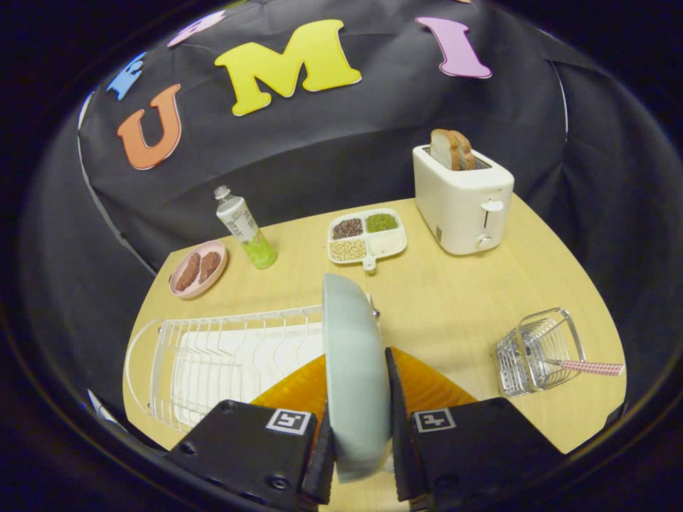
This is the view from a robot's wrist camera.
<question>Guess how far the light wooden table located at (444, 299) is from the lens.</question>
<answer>335mm.</answer>
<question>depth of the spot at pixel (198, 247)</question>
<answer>609mm.</answer>
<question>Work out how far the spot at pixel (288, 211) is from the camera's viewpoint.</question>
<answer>652mm.</answer>
